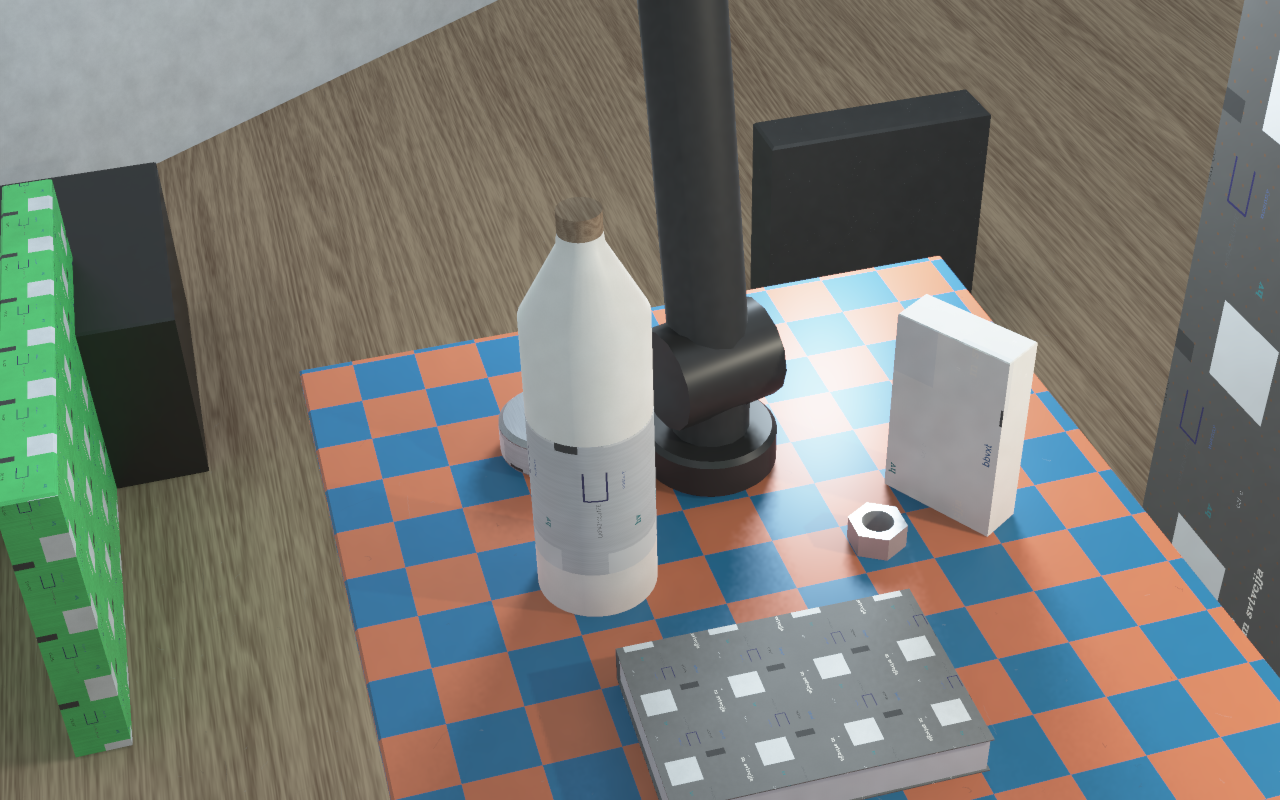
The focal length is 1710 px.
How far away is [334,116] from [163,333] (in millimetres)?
1290

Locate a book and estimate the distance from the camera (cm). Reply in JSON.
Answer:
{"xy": [803, 706], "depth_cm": 110.9}

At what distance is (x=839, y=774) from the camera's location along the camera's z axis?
3.491ft

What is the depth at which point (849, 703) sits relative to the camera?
111.1 centimetres

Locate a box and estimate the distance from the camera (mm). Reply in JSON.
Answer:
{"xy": [958, 412], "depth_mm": 1240}

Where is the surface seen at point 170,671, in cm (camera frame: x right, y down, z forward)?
(-67.8, 39.2, 246.7)

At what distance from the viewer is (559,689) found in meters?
1.17

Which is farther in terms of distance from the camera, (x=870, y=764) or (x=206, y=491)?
(x=206, y=491)

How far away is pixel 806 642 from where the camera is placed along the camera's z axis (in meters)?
1.16

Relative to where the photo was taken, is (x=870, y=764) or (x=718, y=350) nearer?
(x=870, y=764)

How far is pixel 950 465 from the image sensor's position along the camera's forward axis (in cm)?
127.1

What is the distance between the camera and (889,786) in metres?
1.09

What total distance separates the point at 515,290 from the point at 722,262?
203.4 cm

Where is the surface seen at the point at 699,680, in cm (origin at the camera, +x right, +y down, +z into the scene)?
(3.9, 18.5, 113.0)

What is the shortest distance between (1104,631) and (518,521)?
1.437 ft

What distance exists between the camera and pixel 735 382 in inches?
50.23

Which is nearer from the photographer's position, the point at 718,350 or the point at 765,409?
the point at 718,350

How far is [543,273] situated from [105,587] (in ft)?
4.93

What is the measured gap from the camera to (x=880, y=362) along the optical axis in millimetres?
1461
